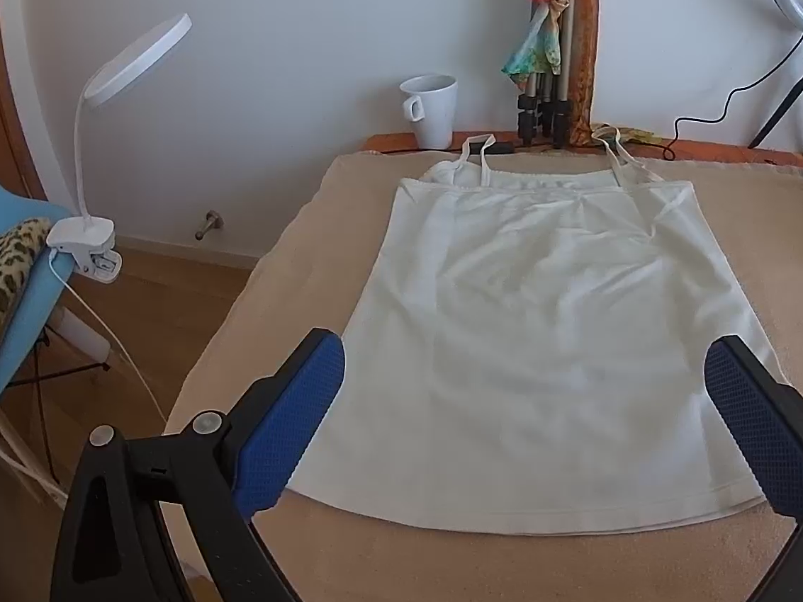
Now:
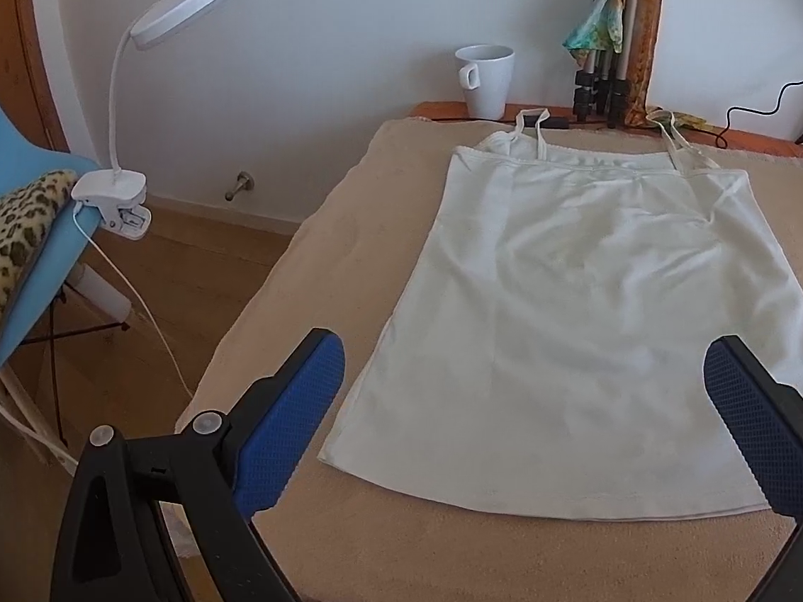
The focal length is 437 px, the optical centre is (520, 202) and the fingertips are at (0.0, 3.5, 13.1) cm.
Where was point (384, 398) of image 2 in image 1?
[335, 424]
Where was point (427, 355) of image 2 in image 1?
[371, 383]
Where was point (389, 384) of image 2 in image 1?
[338, 412]
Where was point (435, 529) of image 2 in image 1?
[382, 545]
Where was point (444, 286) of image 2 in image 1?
[385, 318]
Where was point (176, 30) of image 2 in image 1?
[124, 91]
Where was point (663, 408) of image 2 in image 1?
[600, 424]
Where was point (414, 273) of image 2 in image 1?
[358, 307]
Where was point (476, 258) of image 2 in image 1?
[416, 288]
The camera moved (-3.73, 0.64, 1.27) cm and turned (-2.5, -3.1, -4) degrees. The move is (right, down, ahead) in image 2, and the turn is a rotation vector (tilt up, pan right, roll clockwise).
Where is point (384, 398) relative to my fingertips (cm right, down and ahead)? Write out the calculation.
In image 1: (335, 424)
Lens distortion: too large to triangulate
Depth by eye ≈ 25.5 cm
Right of the camera ≈ -8.9 cm
Down from the camera ≈ 12.8 cm
Offset = (right, down, depth) − fingertips = (-8.9, 12.8, 25.5) − (0.0, 3.5, 13.1) = (-8.9, 9.3, 12.4) cm
Between the fingers? no
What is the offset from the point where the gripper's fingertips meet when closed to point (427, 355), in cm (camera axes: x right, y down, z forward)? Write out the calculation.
In image 1: (371, 383)
Lens distortion: too large to triangulate
Depth by eye ≈ 28.3 cm
Right of the camera ≈ -6.4 cm
Down from the camera ≈ 10.5 cm
Offset = (right, down, depth) − fingertips = (-6.4, 10.5, 28.3) − (0.0, 3.5, 13.1) = (-6.4, 7.0, 15.2) cm
Between the fingers? no
